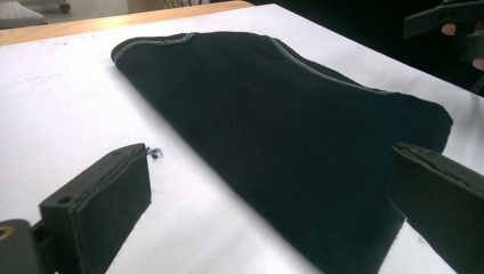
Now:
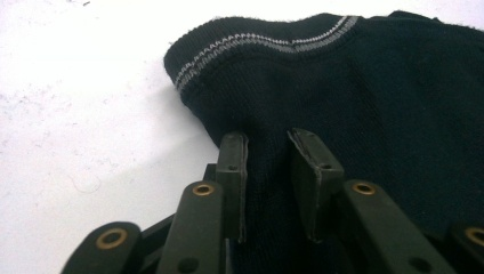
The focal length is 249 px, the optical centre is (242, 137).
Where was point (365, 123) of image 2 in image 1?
[199, 64]
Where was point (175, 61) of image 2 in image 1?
[114, 52]
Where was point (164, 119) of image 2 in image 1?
[116, 77]
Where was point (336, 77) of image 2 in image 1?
[187, 52]
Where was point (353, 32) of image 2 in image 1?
[193, 37]
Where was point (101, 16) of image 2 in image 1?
[74, 47]
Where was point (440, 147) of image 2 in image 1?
[228, 68]
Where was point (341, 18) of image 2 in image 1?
[188, 33]
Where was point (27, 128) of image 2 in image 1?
[55, 85]
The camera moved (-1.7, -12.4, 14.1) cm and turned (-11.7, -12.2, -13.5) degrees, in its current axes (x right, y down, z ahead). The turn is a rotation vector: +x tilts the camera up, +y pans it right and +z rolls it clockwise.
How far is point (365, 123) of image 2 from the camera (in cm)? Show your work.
Match in image 1: (199, 64)
Lens distortion: small
Without the rotation = (199, 64) rotated by (11.7, 12.2, 13.5) degrees = (277, 3)
Parallax in y = 3 - 123 = -120 px
Pixels from centre = 3 - 137 = -134 px
Depth = (focal length · move down - pixels from centre · move ahead) / parallax = (249 · (-12.4) - (-134) · 14.1) / (-120) = (-3087.6 - (-1889.4)) / (-120) = -1198.2 / (-120) = 10.0 cm
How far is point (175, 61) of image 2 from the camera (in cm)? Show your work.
Match in image 1: (114, 52)
Lens distortion: small
Without the rotation = (114, 52) rotated by (11.7, 12.2, 13.5) degrees = (195, -24)
Parallax in y = -24 - 61 = -85 px
Pixels from centre = -24 - 137 = -161 px
Depth = (focal length · move down - pixels from centre · move ahead) / parallax = (249 · (-12.4) - (-161) · 14.1) / (-85) = (-3087.6 - (-2270.1)) / (-85) = -817.5 / (-85) = 9.6 cm
